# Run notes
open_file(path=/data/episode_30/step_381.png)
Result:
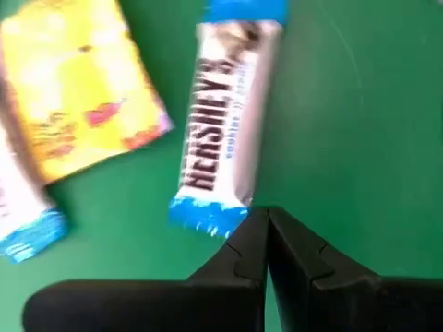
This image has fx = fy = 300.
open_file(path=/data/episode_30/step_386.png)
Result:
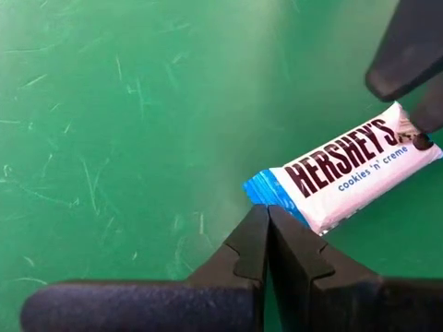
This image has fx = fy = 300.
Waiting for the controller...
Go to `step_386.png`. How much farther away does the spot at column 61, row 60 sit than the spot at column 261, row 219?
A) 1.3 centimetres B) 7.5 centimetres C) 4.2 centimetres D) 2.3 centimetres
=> C
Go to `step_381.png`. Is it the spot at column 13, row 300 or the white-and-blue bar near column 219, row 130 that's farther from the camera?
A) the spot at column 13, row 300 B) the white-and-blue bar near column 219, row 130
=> A
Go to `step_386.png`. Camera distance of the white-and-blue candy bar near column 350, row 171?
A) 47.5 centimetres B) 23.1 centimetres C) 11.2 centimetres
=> C
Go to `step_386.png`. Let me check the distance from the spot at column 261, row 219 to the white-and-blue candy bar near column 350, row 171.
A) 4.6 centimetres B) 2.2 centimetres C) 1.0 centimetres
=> A
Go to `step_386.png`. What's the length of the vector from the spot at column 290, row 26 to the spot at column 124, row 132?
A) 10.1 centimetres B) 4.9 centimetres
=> A
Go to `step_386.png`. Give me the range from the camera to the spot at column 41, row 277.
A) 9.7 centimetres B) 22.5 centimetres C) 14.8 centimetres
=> A
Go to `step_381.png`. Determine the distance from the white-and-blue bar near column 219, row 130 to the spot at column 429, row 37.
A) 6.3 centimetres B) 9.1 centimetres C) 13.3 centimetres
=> B
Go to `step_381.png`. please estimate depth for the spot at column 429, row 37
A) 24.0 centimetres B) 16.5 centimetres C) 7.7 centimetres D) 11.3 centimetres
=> D
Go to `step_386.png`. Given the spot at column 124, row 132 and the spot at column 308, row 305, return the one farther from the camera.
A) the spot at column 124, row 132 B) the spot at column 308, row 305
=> A
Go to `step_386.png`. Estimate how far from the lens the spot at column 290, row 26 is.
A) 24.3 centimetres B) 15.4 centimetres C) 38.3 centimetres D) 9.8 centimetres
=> B
